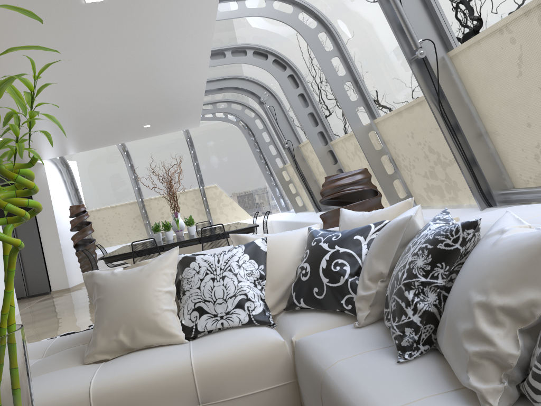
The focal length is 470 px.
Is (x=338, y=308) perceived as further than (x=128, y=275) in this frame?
No

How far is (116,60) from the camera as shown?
501 cm

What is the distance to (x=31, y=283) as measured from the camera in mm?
10509

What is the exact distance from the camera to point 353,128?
198 inches

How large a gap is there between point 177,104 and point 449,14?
502cm

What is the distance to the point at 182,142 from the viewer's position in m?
11.1

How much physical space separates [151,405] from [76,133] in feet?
23.0

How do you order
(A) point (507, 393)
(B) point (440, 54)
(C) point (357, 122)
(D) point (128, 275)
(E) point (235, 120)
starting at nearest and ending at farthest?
(A) point (507, 393) < (D) point (128, 275) < (B) point (440, 54) < (C) point (357, 122) < (E) point (235, 120)

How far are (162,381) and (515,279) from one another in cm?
156

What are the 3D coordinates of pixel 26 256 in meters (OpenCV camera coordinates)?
(-5.46, 1.19, 10.50)

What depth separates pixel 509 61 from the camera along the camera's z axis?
2959 mm

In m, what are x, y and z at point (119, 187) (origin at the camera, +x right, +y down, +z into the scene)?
(-3.72, -0.37, 11.50)

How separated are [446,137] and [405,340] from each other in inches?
91.0

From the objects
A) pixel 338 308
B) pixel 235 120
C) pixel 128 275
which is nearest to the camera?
pixel 338 308

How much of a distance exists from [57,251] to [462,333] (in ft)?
34.8

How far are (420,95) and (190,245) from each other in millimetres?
4344

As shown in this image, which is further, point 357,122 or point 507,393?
point 357,122

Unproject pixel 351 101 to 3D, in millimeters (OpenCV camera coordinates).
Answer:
(867, -1094, 5040)

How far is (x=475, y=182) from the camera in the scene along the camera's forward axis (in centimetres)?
358

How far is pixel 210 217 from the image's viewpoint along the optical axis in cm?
1170

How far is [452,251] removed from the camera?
1613 millimetres

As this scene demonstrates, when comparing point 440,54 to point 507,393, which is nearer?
point 507,393

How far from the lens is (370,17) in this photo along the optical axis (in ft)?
14.0
